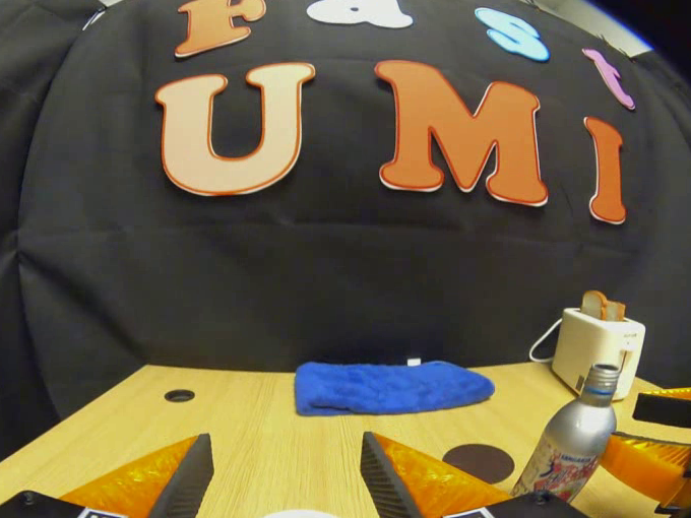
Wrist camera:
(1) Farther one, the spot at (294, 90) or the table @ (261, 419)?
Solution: spot at (294, 90)
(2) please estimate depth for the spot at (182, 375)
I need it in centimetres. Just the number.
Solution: 55.1
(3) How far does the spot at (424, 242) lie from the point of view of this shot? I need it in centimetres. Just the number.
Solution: 59.0
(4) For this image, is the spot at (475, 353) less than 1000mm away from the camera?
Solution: Yes.
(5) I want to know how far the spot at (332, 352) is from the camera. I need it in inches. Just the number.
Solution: 24.4
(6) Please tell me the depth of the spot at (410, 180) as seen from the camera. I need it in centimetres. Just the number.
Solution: 56.6
